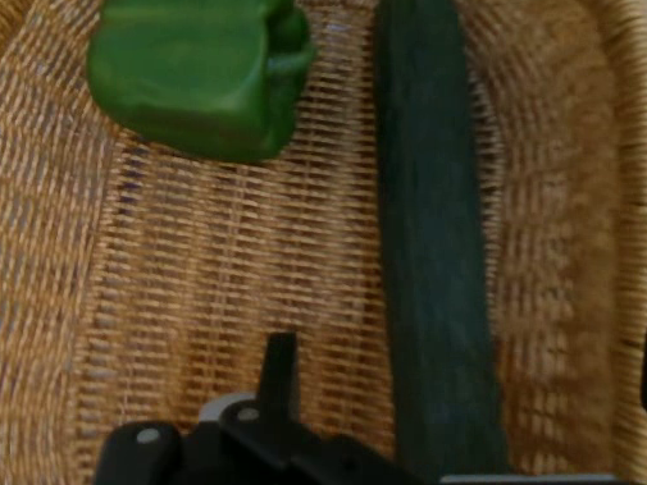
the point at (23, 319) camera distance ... 324 millimeters
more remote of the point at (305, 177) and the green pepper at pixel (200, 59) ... the point at (305, 177)
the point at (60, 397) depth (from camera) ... 321 millimeters
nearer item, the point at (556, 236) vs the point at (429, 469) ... the point at (429, 469)
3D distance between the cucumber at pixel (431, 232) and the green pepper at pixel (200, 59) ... 107 millimeters
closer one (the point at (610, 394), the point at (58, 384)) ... the point at (610, 394)
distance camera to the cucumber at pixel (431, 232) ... 272 millimeters
